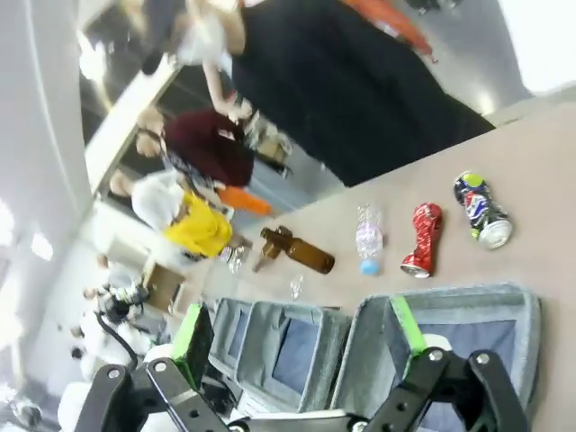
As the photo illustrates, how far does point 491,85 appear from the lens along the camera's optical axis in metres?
1.557

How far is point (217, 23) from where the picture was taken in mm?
657

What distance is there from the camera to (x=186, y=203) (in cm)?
225.1

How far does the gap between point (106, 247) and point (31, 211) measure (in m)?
1.860

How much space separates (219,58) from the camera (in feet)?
2.366

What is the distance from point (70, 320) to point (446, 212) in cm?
487.1

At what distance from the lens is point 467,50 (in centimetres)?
187.0

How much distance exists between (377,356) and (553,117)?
50.4 centimetres

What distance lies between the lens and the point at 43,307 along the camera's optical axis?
362.2 centimetres

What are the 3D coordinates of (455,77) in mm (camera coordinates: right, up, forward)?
(1145, 988, 1880)

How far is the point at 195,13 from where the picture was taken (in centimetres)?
63.5

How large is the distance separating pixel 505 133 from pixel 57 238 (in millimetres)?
4668

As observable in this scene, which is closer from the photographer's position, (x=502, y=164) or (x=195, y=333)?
(x=195, y=333)

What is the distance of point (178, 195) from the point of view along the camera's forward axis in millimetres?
2228

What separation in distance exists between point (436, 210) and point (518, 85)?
150.9 cm

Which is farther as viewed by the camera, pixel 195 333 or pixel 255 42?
pixel 255 42

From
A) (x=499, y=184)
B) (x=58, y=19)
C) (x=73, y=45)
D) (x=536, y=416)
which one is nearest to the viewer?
(x=536, y=416)

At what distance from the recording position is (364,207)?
763mm

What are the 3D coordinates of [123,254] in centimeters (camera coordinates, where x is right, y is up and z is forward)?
(-244.4, -47.6, 441.4)

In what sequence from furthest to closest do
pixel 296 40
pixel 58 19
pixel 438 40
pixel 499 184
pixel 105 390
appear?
1. pixel 438 40
2. pixel 58 19
3. pixel 296 40
4. pixel 499 184
5. pixel 105 390

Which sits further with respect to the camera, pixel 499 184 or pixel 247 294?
pixel 247 294

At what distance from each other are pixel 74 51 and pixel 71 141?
1217mm

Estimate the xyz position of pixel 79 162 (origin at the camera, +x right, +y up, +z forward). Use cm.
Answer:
(-264.0, 75.5, 349.6)
